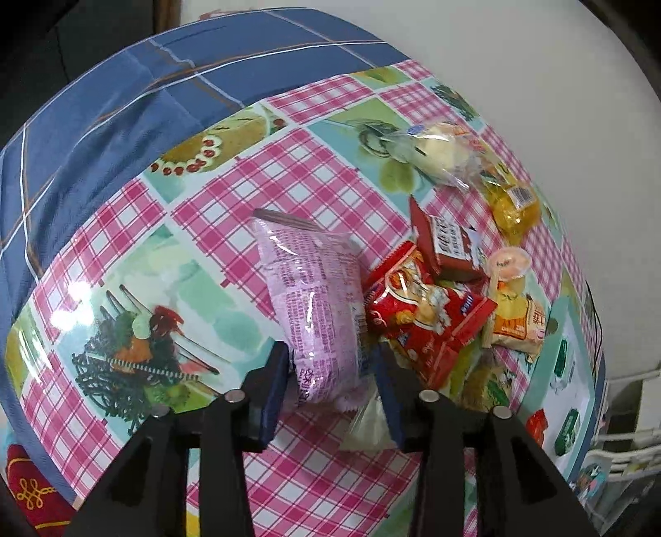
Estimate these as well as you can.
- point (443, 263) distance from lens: 15.7 cm
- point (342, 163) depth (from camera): 18.1 cm
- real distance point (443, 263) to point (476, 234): 5.6 cm
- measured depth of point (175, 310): 12.1 cm
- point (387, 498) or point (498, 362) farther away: point (498, 362)
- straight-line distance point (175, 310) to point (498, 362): 25.9 cm
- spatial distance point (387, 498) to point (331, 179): 23.4 cm
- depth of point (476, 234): 18.0 cm
